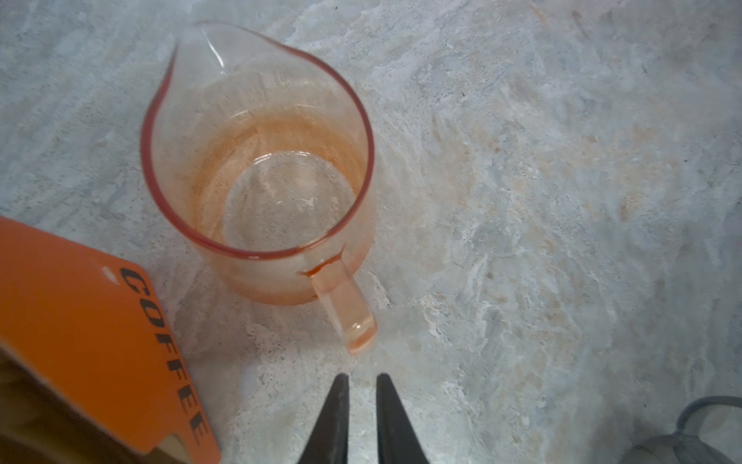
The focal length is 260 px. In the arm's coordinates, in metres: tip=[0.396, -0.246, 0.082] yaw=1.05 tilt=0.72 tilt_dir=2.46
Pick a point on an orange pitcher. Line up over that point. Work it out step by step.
Orange pitcher: pixel (257, 161)
Where the gripper would land: (347, 354)
Gap right in the picture: about -0.062 m
Gap up in the picture: about 0.116 m
Picture right, in the arm's axes = (cos(yaw), sin(yaw)) = (cos(1.05), sin(1.05)) = (0.498, 0.867)
Picture up, in the arm's axes = (-sin(yaw), cos(yaw)) = (-0.867, 0.498)
Move = gap right * picture right + gap up * picture up = -0.062 * (0.498, 0.867) + 0.116 * (-0.867, 0.498) = (-0.131, 0.004) m
Target = tip + move = (0.396, -0.246) + (-0.131, 0.004) = (0.265, -0.242) m
Length of the move = sqrt((-0.131)^2 + 0.004^2) = 0.131 m
Lined up before moving (within 0.02 m)? 0.131 >= 0.02, so no
